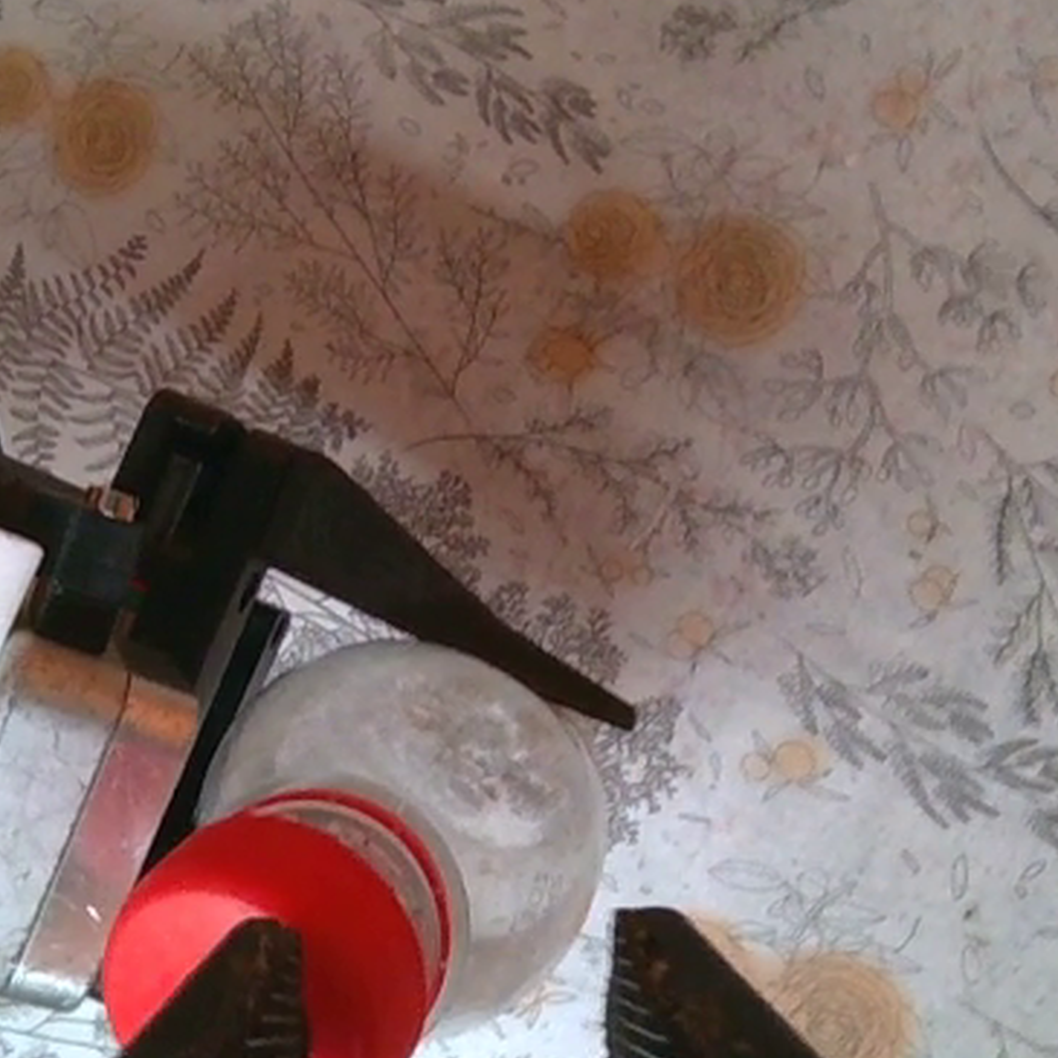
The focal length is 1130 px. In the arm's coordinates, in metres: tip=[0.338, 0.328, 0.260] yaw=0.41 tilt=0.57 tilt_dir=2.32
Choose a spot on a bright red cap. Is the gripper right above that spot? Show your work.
Bright red cap: at (346, 940)
Where the gripper would land: (558, 833)
Error right in the image ≈ -0.010 m
Error up in the image ≈ 0.002 m
Image right, in the arm's axes = (cos(yaw), sin(yaw)) = (cos(0.41), sin(0.41)) = (0.917, 0.399)
Image up, in the arm's axes = (-sin(yaw), cos(yaw)) = (-0.399, 0.917)
Move = error right × image right + error up × image up = -0.010 × (0.917, 0.399) + 0.002 × (-0.399, 0.917) = (-0.010, -0.002) m
Target = tip + move = (0.338, 0.328) + (-0.010, -0.002) = (0.328, 0.326) m
Distance to move = √((-0.010)² + (-0.002)²) = 0.010 m
Lined up (within 0.02 m)? 0.010 < 0.02, so yes
